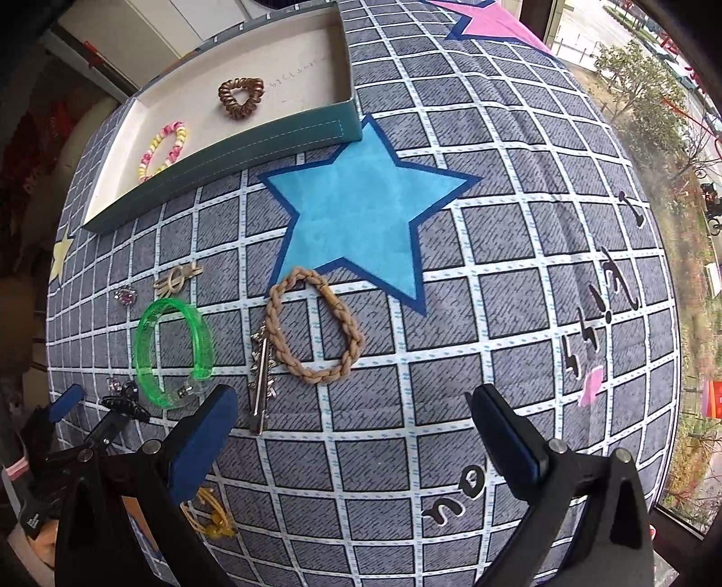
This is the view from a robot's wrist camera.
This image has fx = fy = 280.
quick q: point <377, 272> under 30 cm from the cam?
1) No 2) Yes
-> 2
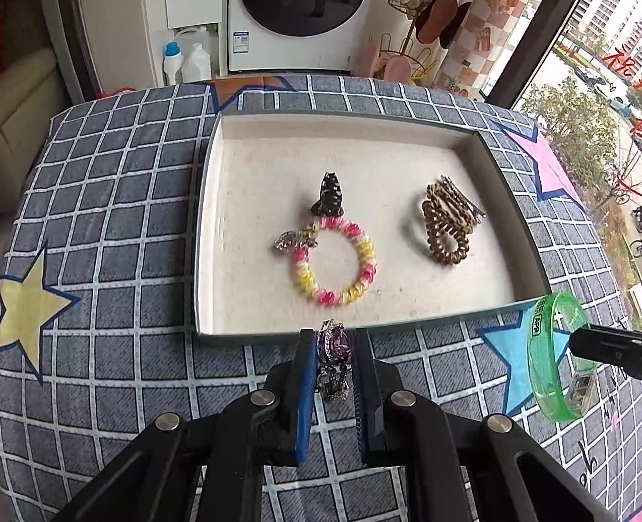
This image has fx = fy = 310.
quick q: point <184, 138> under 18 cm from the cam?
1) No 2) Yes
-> 1
